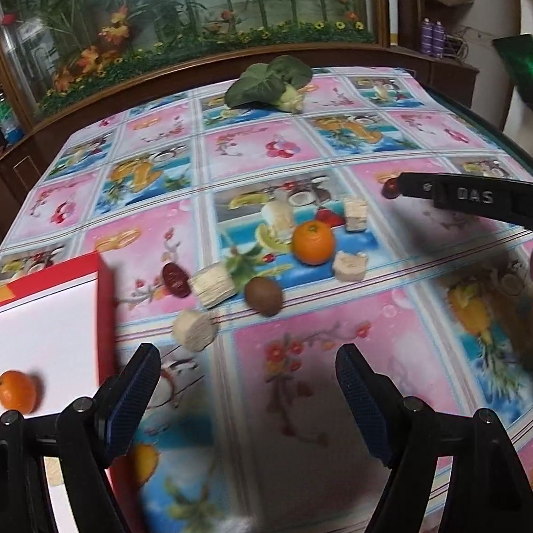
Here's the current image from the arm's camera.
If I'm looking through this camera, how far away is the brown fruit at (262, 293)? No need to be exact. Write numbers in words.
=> One hundred seventy millimetres
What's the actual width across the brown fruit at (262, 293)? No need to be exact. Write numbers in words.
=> Twenty-six millimetres
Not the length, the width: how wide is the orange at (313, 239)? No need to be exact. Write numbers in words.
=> Thirty millimetres
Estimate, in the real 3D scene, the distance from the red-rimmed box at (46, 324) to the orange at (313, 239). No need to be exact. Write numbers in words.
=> Two hundred twenty-five millimetres
